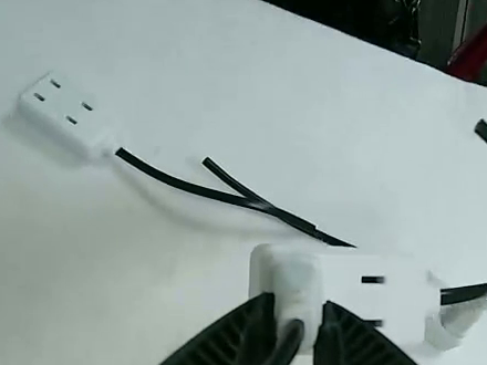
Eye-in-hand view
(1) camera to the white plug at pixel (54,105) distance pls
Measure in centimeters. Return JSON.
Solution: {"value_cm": 28}
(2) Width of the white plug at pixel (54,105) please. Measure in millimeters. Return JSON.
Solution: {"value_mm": 31}
